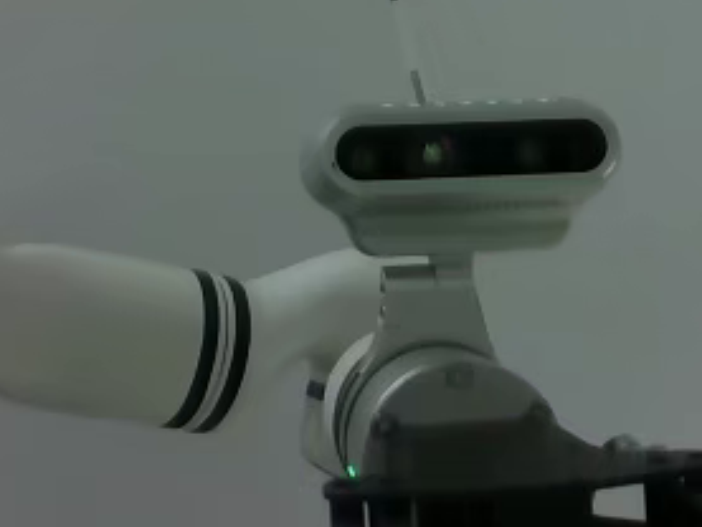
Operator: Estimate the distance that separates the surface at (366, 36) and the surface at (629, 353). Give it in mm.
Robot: approx. 208 millimetres
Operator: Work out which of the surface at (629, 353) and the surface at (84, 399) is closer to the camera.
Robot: the surface at (84, 399)
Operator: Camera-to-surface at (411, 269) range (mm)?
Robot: approx. 480 millimetres
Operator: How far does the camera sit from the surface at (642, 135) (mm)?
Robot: approx. 761 millimetres
